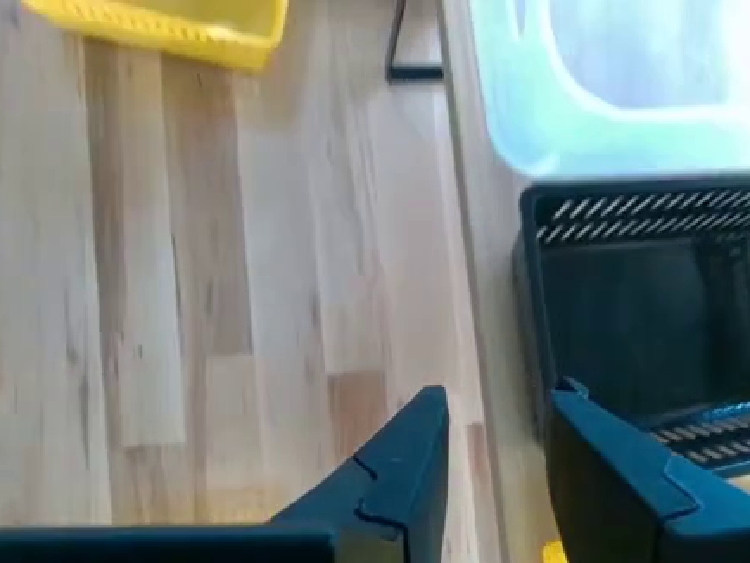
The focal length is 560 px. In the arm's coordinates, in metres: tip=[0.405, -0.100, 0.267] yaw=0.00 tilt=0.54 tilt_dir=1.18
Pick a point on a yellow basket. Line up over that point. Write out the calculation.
Yellow basket: pixel (218, 31)
Where the gripper would land: (368, 397)
Error right in the image ≈ -0.099 m
Error up in the image ≈ 0.214 m
Image right, in the arm's axes = (cos(yaw), sin(yaw)) = (cos(0.00), sin(0.00)) = (1.000, 0.000)
Image up, in the arm's axes = (-sin(yaw), cos(yaw)) = (0.000, 1.000)
Move = error right × image right + error up × image up = -0.099 × (1.000, 0.000) + 0.214 × (0.000, 1.000) = (-0.099, 0.214) m
Goal = tip + move = (0.405, -0.100) + (-0.099, 0.214) = (0.306, 0.114) m
Length of the move = √((-0.099)² + 0.214²) = 0.236 m
Lined up before moving (within 0.02 m)? 0.236 ≥ 0.02, so no
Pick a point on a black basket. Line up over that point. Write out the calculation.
Black basket: pixel (714, 304)
Where the gripper would land: (368, 397)
Error right in the image ≈ 0.155 m
Error up in the image ≈ 0.046 m
Image right, in the arm's axes = (cos(yaw), sin(yaw)) = (cos(0.00), sin(0.00)) = (1.000, 0.000)
Image up, in the arm's axes = (-sin(yaw), cos(yaw)) = (0.000, 1.000)
Move = error right × image right + error up × image up = 0.155 × (1.000, 0.000) + 0.046 × (0.000, 1.000) = (0.155, 0.046) m
Goal = tip + move = (0.405, -0.100) + (0.155, 0.046) = (0.560, -0.054) m
Length of the move = √(0.155² + 0.046²) = 0.162 m
Lined up before moving (within 0.02 m)? 0.162 ≥ 0.02, so no
